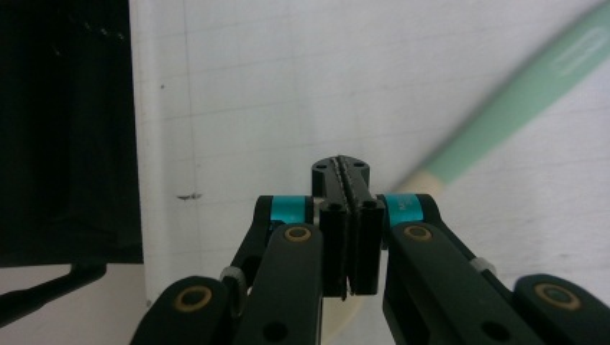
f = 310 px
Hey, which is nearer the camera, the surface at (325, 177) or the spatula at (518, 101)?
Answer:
the surface at (325, 177)
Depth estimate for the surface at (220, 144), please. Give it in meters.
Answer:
0.136 m
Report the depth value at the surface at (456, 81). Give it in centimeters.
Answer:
12.8 cm
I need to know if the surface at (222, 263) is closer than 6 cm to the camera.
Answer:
no
